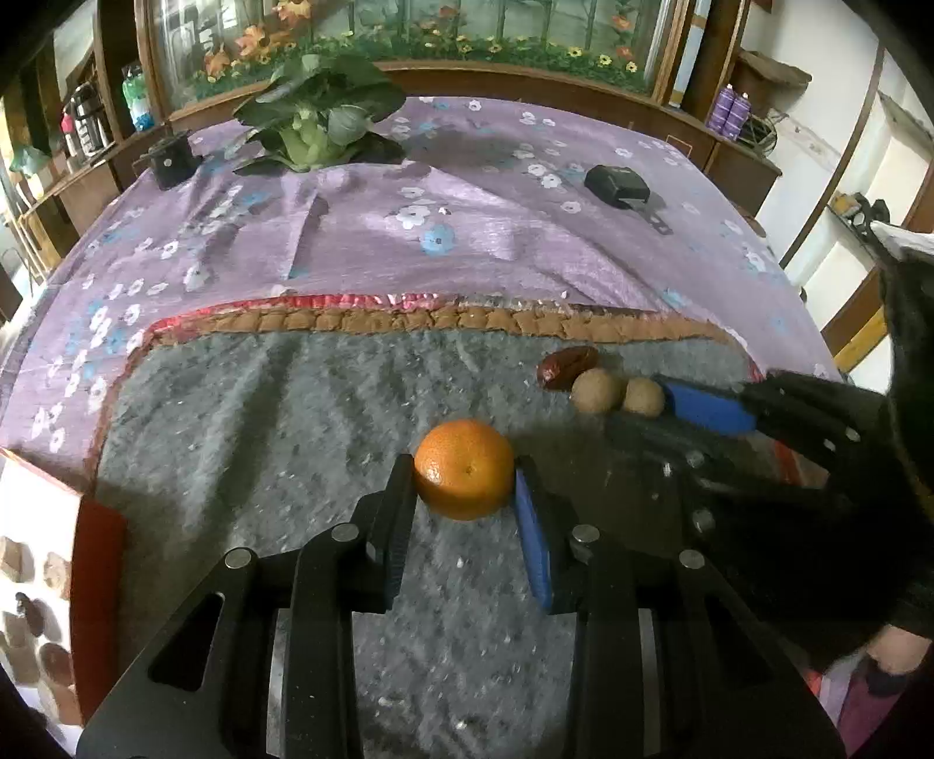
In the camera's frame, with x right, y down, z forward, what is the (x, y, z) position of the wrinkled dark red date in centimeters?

(4.1, -0.6, 14.9)

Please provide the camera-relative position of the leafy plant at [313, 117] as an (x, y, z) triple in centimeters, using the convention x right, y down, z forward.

(-12.4, -22.0, 22.0)

